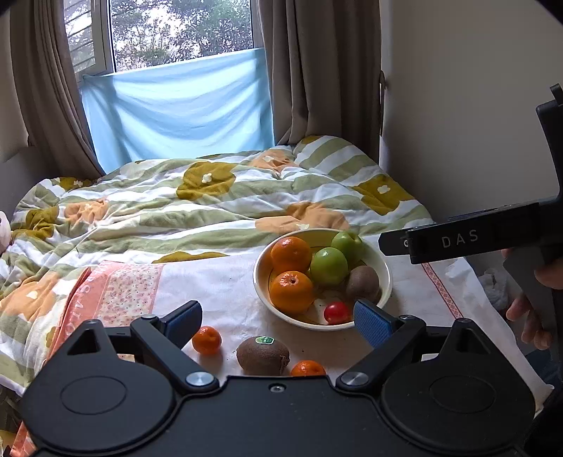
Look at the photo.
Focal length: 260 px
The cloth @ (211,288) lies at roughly 0.401 m from the camera.
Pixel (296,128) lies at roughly 1.242 m from the camera.
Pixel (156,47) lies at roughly 1.091 m from the camera.
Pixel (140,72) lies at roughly 1.141 m from the camera.
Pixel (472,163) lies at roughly 0.739 m from the camera.
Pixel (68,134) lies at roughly 1.077 m from the camera.
